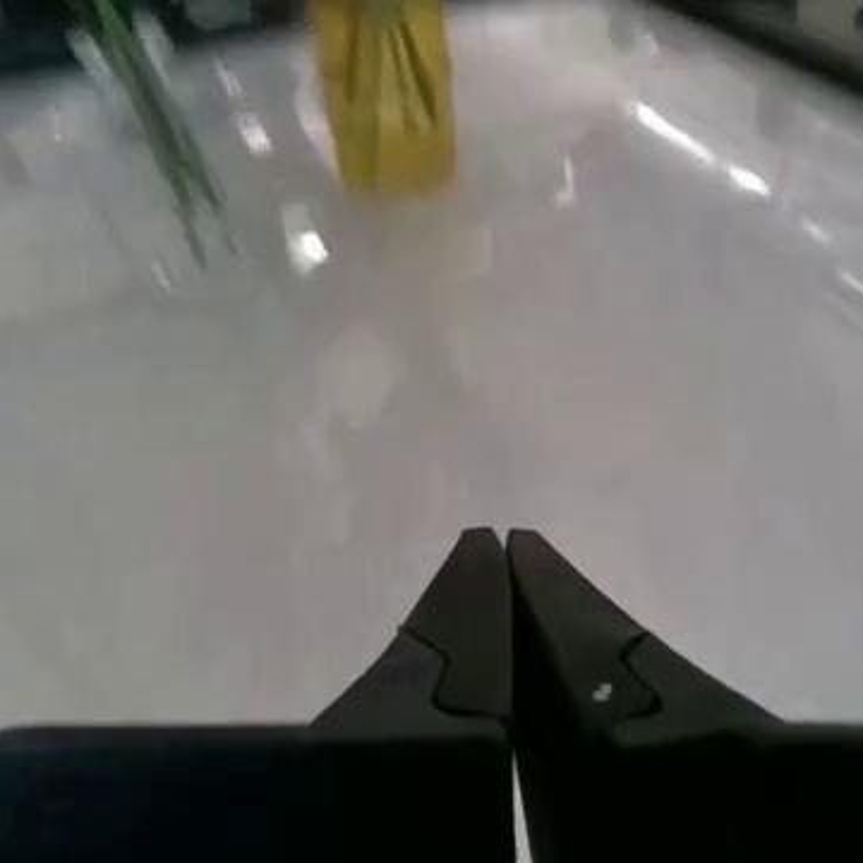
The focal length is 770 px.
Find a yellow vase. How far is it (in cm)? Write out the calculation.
Position in the image: (384, 63)
Edges: (326, 101), (450, 84)
Size in the image = √((450 - 326)² + (101 - 84)²) = 125 px
Physical size ≈ 6.3 cm
Depth = focal length × physical size / size in the image = 770 × 6.3 / 125 = 38.8 cm
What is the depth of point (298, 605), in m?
0.199
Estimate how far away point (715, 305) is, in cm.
28.1
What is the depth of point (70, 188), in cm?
41.4
